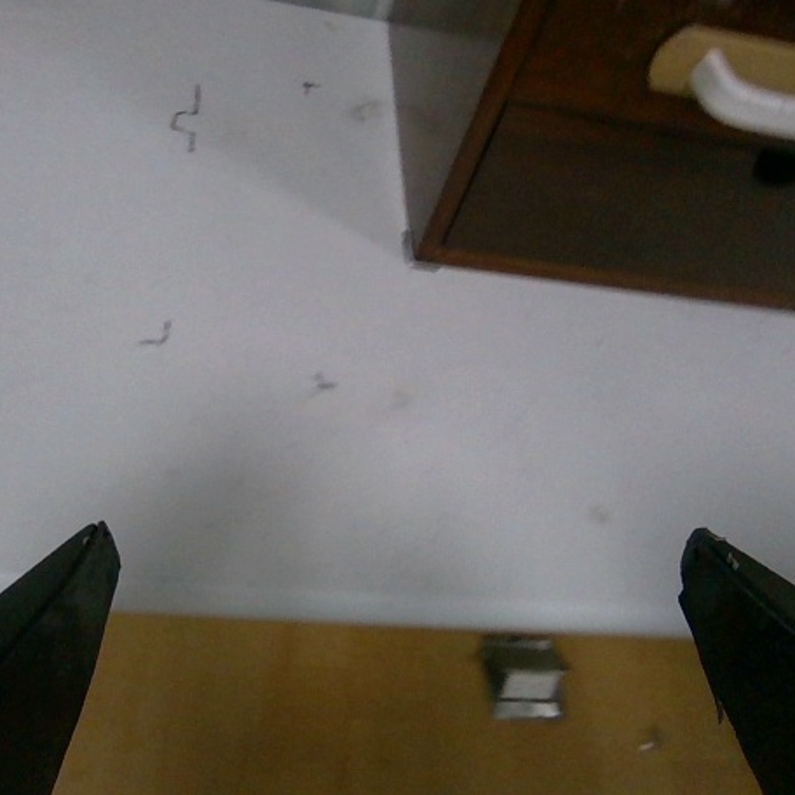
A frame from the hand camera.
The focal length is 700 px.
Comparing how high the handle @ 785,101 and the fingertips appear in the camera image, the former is higher.
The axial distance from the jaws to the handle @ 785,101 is 235 mm.
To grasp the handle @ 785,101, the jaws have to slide right.
